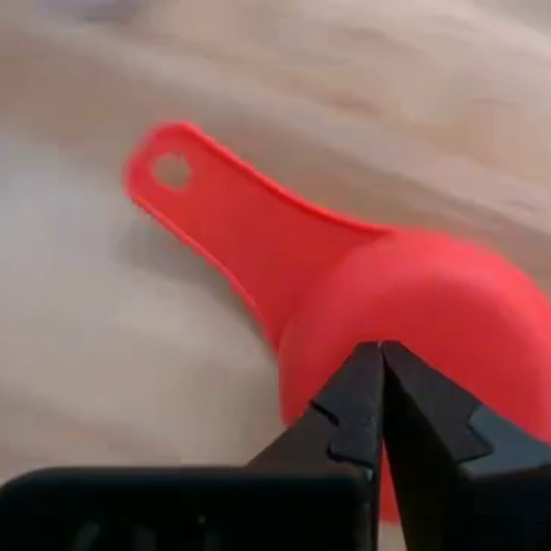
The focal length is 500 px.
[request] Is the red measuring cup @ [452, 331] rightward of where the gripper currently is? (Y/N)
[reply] Y
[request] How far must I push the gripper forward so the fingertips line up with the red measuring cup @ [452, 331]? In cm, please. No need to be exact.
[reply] 2
